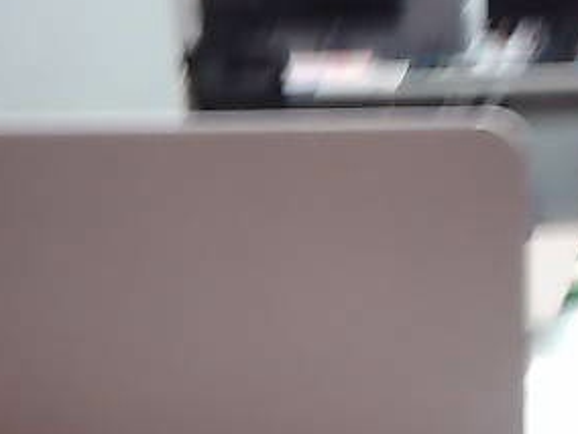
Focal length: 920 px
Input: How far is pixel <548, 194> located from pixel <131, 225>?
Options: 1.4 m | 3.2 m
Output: 3.2 m
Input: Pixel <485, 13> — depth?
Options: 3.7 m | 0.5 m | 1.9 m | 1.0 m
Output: 3.7 m
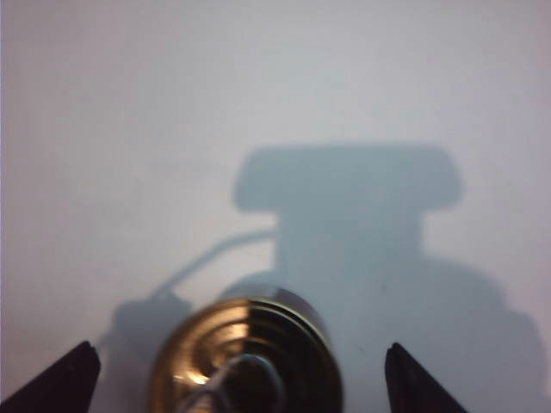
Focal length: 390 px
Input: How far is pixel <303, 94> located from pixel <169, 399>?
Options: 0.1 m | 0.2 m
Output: 0.1 m
